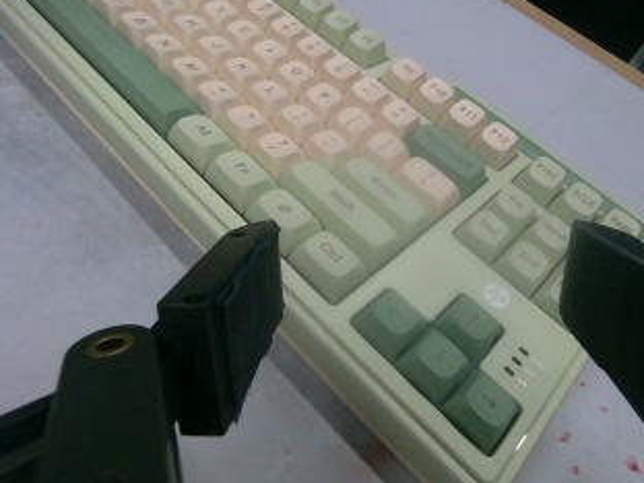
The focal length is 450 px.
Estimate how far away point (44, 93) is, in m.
0.20
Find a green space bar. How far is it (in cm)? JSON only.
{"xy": [145, 87], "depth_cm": 17.5}
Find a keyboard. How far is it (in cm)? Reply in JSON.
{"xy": [252, 100], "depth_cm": 19.0}
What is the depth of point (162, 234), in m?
0.17
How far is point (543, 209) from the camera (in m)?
0.20
